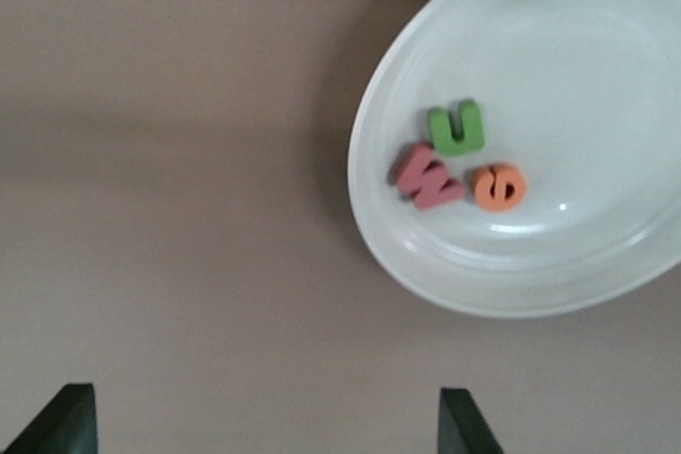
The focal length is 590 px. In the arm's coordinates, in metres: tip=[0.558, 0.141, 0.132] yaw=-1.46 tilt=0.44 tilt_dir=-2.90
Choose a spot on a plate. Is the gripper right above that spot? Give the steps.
Plate: pixel (616, 46)
Where the gripper would land: (267, 164)
Error right in the image ~ 0.155 m
Error up in the image ~ 0.056 m
Image right, in the arm's axes = (cos(yaw), sin(yaw)) = (cos(-1.46), sin(-1.46)) = (0.111, -0.994)
Image up, in the arm's axes = (-sin(yaw), cos(yaw)) = (0.994, 0.111)
Move = error right * image right + error up * image up = 0.155 * (0.111, -0.994) + 0.056 * (0.994, 0.111) = (0.073, -0.148) m
New position = tip + move = (0.558, 0.141) + (0.073, -0.148) = (0.631, -0.007) m
Length of the move = sqrt(0.073**2 + (-0.148)**2) = 0.165 m
Lined up (within 0.02 m)? 0.165 >= 0.02, so no
